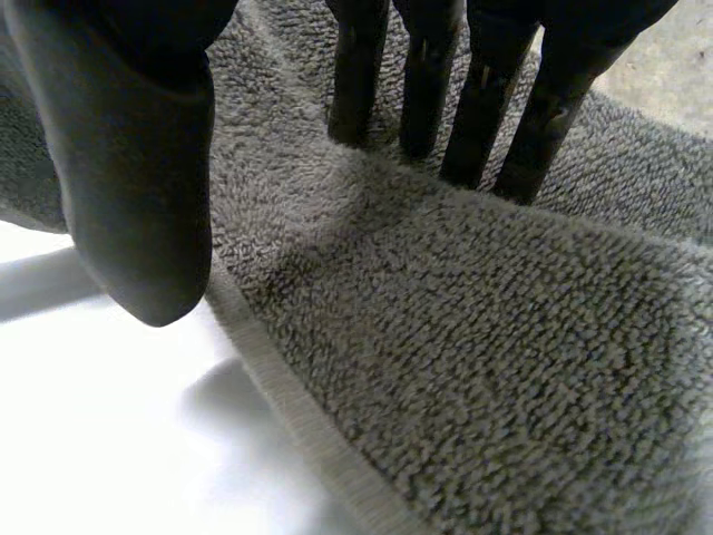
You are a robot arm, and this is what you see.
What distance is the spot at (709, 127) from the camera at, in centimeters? 51.5 cm.
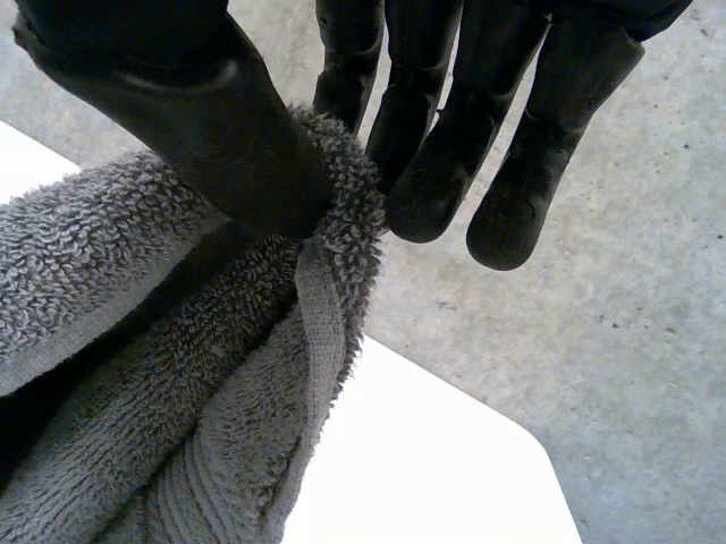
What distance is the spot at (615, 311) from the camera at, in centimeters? 65.0 cm.
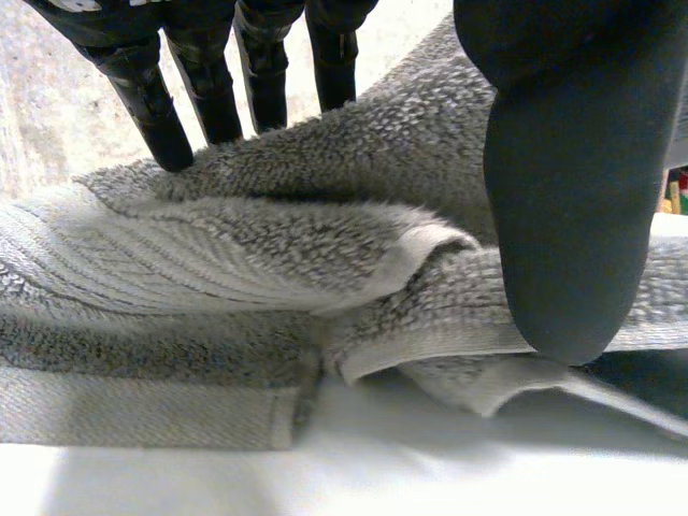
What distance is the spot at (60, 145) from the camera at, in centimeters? 55.9 cm.
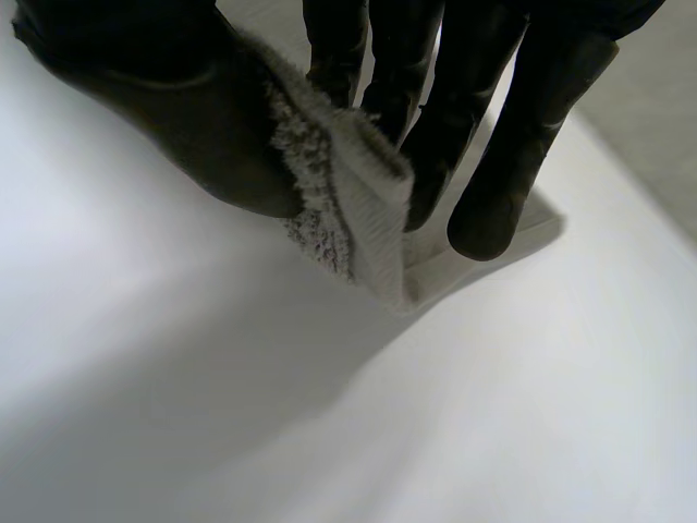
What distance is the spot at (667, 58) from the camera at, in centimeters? 52.1 cm.
